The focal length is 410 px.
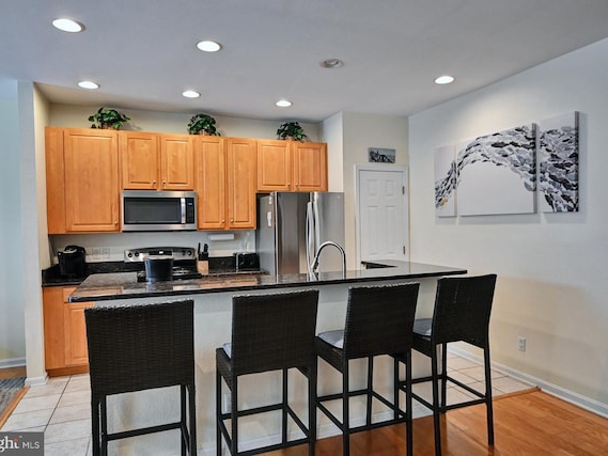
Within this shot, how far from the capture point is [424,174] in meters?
4.71

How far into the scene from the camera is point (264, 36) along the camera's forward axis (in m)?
2.75

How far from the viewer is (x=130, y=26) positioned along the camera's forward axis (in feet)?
8.48

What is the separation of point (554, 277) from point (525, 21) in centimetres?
191

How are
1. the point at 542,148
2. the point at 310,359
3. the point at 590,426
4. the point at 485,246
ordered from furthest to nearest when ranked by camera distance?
the point at 485,246 → the point at 542,148 → the point at 590,426 → the point at 310,359

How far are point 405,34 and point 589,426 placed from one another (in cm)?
290

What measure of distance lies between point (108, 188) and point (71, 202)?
0.36m

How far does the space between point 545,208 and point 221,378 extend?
276cm

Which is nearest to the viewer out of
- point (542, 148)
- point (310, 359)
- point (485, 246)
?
point (310, 359)

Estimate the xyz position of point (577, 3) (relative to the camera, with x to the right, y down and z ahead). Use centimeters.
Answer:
(158, -130, 236)

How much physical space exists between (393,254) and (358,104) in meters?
1.78

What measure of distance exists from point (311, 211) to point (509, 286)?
2.06 m

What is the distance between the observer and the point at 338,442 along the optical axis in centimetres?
261

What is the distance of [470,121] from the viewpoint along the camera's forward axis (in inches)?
159

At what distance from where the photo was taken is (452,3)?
2.35 metres

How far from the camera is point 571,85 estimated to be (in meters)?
3.09

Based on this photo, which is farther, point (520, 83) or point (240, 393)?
point (520, 83)

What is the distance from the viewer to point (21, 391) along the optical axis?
3500 millimetres

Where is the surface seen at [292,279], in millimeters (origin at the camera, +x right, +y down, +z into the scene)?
(-72, 320, 2578)

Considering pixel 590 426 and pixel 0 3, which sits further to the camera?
pixel 590 426

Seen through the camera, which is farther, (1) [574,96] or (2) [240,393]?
(1) [574,96]

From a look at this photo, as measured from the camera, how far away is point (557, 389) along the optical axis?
10.5 feet

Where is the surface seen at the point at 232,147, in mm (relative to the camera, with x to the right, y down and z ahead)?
(-788, -884, 4575)
